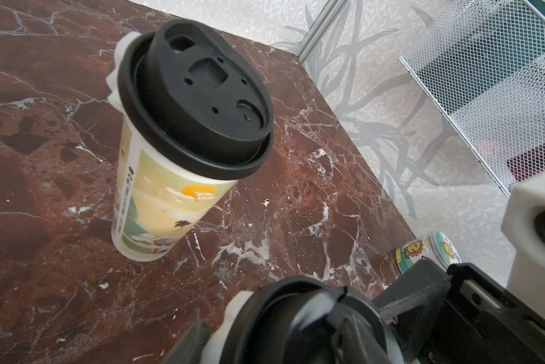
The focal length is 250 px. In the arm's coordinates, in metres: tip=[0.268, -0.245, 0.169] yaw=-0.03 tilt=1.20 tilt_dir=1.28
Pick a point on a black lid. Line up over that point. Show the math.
Black lid: pixel (194, 96)
Spot straight below the gripper: (275, 333)
Error right in the picture ≈ -0.054 m
Error up in the picture ≈ 0.087 m
Picture right, in the arm's axes = (cos(yaw), sin(yaw)) = (cos(-0.03), sin(-0.03)) = (1.000, -0.030)
Picture up, in the arm's axes = (-sin(yaw), cos(yaw)) = (0.030, 1.000)
Move = error right × picture right + error up × picture up = -0.054 × (1.000, -0.030) + 0.087 × (0.030, 1.000) = (-0.051, 0.089) m
Target = tip + move = (0.268, -0.245) + (-0.051, 0.089) = (0.217, -0.156) m
Distance to move = √((-0.051)² + 0.089²) = 0.103 m
Lined up to begin with (within 0.02 m)? 0.103 ≥ 0.02, so no
